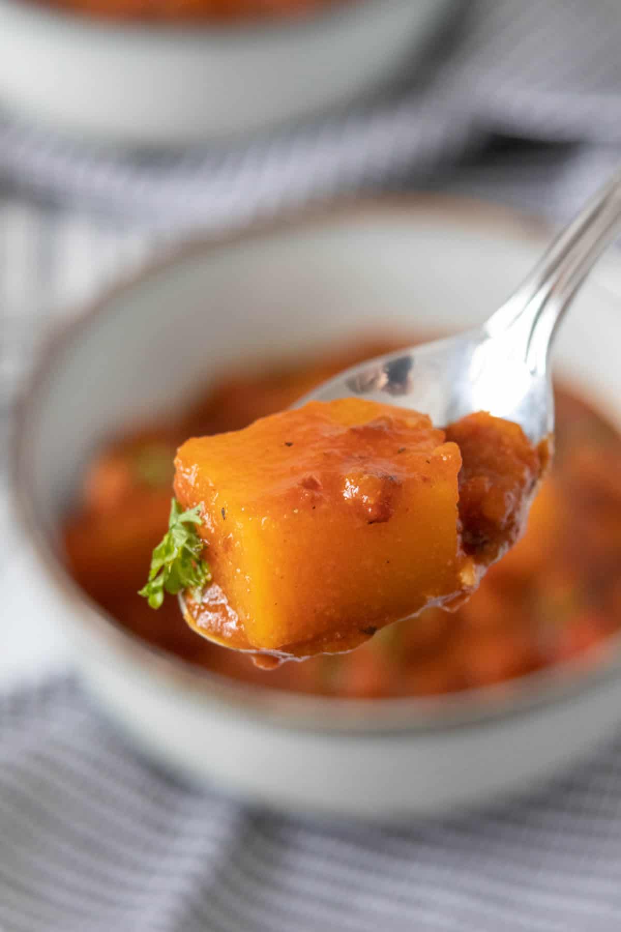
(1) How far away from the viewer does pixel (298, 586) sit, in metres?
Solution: 0.233 m.
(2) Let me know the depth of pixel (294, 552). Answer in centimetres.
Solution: 23.2 cm.
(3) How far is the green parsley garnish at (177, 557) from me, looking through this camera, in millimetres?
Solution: 239 mm.
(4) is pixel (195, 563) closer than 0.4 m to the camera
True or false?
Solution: True.
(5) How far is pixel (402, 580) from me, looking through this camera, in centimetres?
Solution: 23.8 cm.
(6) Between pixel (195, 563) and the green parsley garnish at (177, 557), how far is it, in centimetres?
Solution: 0.3 cm.
